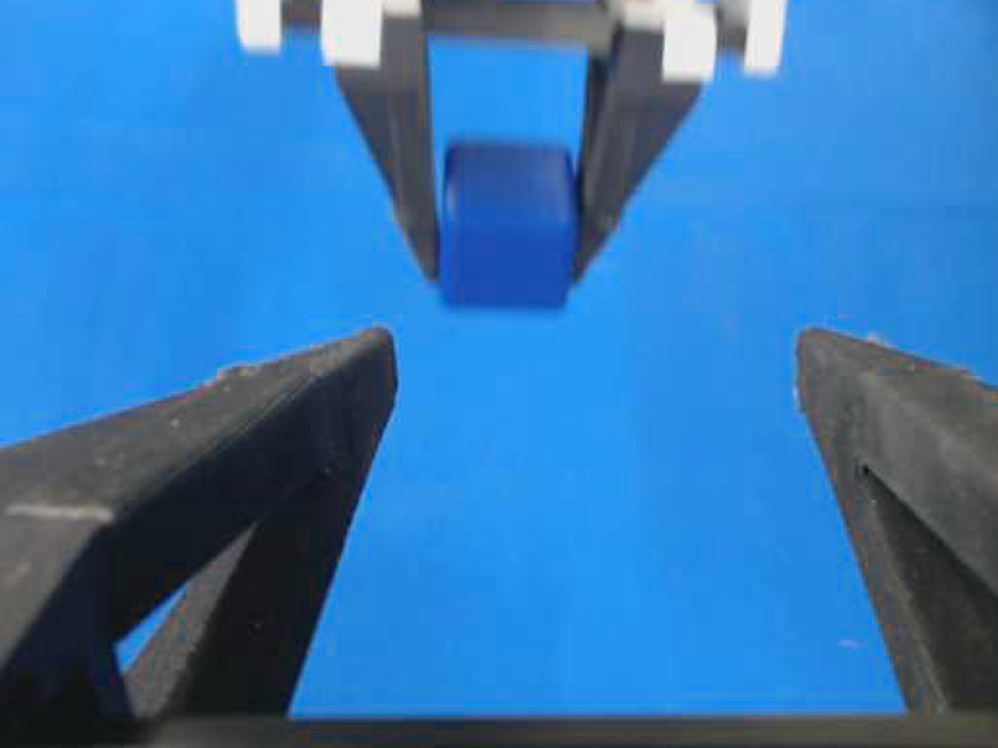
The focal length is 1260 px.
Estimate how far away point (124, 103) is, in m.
0.577
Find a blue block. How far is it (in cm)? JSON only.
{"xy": [531, 219], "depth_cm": 28.7}
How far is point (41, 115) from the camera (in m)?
0.566
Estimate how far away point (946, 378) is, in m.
0.125
